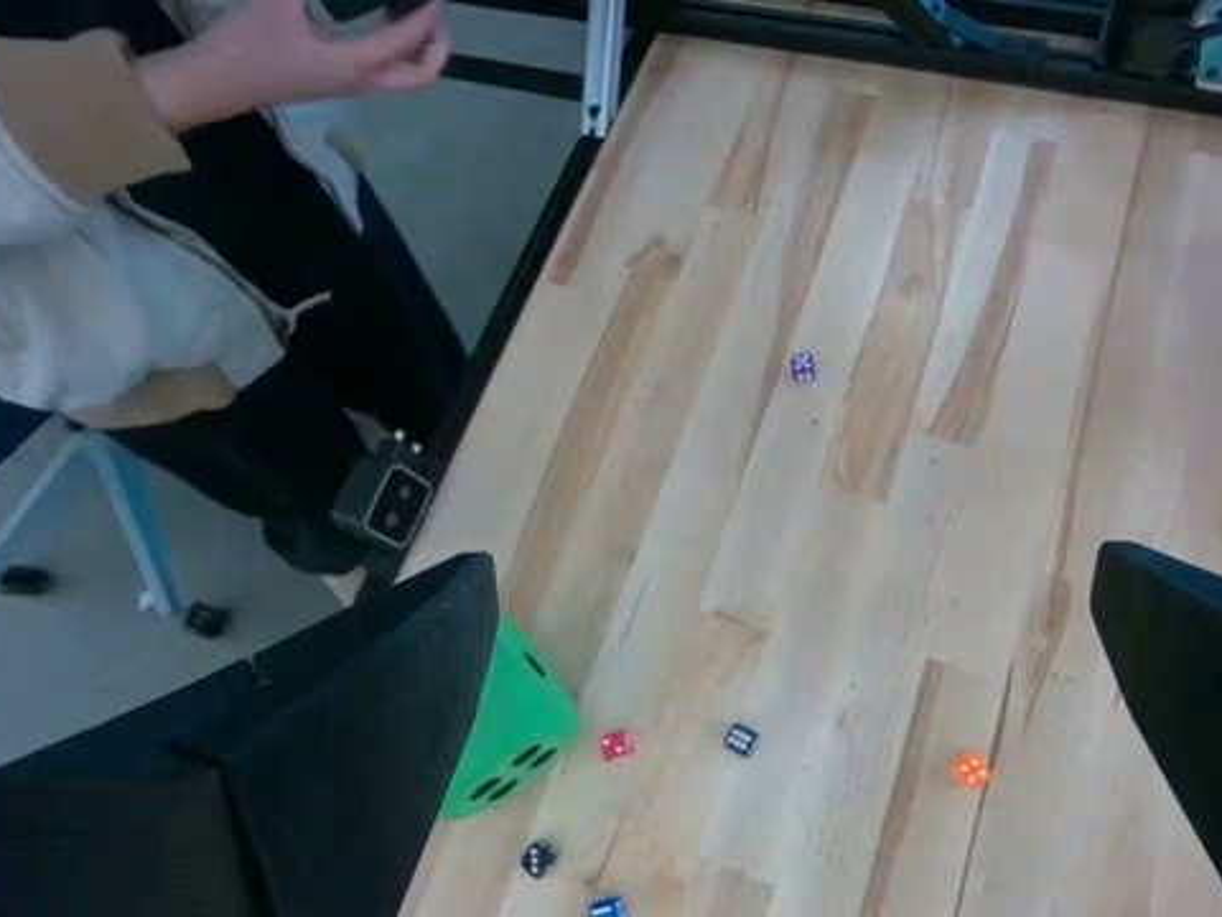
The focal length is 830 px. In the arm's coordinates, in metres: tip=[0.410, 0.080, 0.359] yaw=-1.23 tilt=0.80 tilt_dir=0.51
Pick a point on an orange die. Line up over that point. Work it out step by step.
Orange die: at (971, 767)
Where the gripper would land: (874, 772)
Offset right in the image ~ 0.050 m
Offset up in the image ~ 0.003 m
Image right, in the arm's axes = (cos(yaw), sin(yaw)) = (cos(-1.23), sin(-1.23)) = (0.334, -0.942)
Image up, in the arm's axes = (-sin(yaw), cos(yaw)) = (0.942, 0.334)
Move = offset right * image right + offset up * image up = 0.050 * (0.334, -0.942) + 0.003 * (0.942, 0.334) = (0.020, -0.046) m
New position = tip + move = (0.410, 0.080) + (0.020, -0.046) = (0.430, 0.034) m
Length of the move = sqrt(0.020**2 + (-0.046)**2) = 0.050 m
Already lined up (within 0.02 m)? 0.050 >= 0.02, so no
